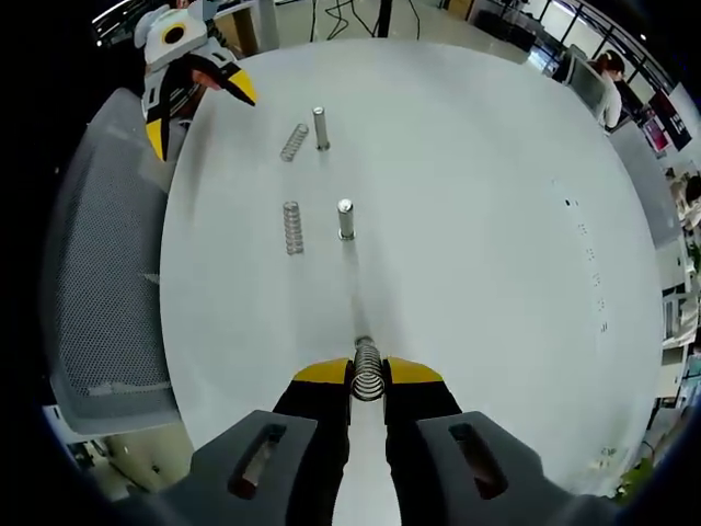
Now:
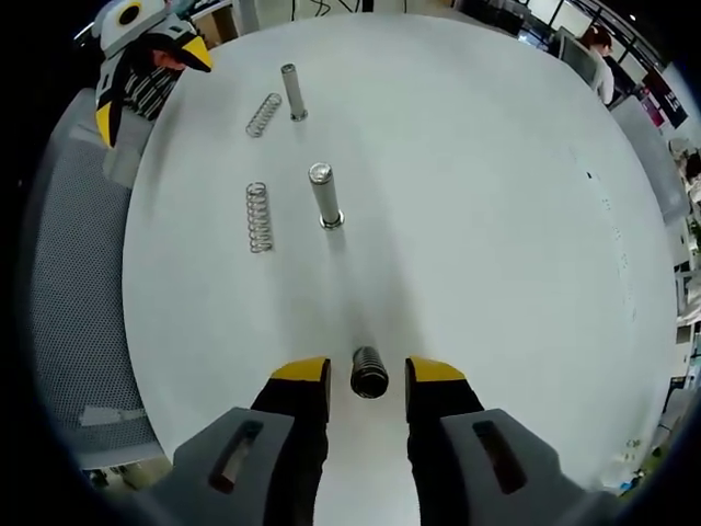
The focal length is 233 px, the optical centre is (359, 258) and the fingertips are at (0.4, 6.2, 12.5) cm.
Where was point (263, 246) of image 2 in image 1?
[296, 249]
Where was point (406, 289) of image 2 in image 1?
[401, 297]
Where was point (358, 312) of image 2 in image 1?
[362, 315]
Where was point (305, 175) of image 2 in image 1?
[330, 202]
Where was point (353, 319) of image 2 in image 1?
[358, 321]
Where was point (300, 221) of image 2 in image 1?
[323, 233]
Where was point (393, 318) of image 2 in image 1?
[390, 322]
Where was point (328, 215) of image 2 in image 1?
[345, 230]
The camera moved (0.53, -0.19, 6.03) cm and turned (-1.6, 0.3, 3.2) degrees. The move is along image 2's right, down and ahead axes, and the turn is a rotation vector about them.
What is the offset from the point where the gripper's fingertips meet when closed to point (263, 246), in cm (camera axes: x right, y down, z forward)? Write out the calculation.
Match in image 1: (296, 249)
Lens distortion: too large to triangulate
Depth by eye ≈ 15.3 cm
Right of the camera ≈ -6.7 cm
Down from the camera ≈ -0.9 cm
Offset = (right, down, depth) - fingertips = (-6.7, -0.9, 15.3) - (0.4, 6.2, 12.5) = (-7.1, -7.1, 2.8) cm
Is that point where the fingertips would close? no
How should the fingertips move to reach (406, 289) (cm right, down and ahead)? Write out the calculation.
Match in image 1: (401, 297)
Lens distortion: small
Corrected for the turn = (401, 297) rotated by (1.6, -0.3, -3.2) degrees = (401, 288)
Parallax in x = 401 - 406 = -5 px, too small to triangulate
Depth by eye ≈ 14.6 cm
Right of the camera = (x - centre x) × depth / focal length = (406 - 359) × 14.6 / 233 = 2.9 cm
Down from the camera = (y - centre y) × depth / focal length = (289 - 258) × 14.6 / 233 = 1.9 cm
Offset = (right, down, depth) - fingertips = (2.9, 1.9, 14.6) - (0.4, 6.2, 12.5) = (2.5, -4.3, 2.1) cm
Is that point where the fingertips would close? no
